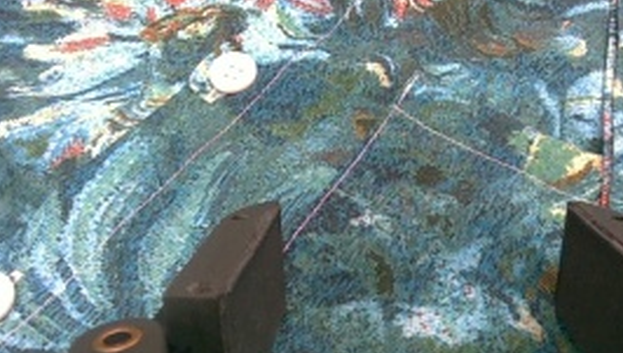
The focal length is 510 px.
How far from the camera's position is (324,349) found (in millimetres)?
100

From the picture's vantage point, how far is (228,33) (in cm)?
15.8

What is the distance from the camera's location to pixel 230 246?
0.080m

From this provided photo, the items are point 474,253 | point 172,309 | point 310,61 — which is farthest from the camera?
point 310,61

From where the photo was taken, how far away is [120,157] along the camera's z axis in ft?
0.438

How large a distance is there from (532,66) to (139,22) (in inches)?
4.63

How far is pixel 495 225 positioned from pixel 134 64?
110 mm

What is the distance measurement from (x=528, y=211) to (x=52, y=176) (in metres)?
0.114

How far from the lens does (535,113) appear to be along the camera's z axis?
0.130 m

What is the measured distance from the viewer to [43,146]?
139mm

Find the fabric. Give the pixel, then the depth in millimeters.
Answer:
(422, 223), 114 millimeters

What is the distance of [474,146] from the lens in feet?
0.411

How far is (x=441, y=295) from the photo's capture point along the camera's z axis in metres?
0.103

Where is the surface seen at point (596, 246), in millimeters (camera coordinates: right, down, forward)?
(45, 11, 74)

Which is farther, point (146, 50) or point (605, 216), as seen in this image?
point (146, 50)

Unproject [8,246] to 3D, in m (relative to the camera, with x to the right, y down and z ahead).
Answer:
(-0.067, 0.016, 0.121)

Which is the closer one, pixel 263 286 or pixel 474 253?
pixel 263 286
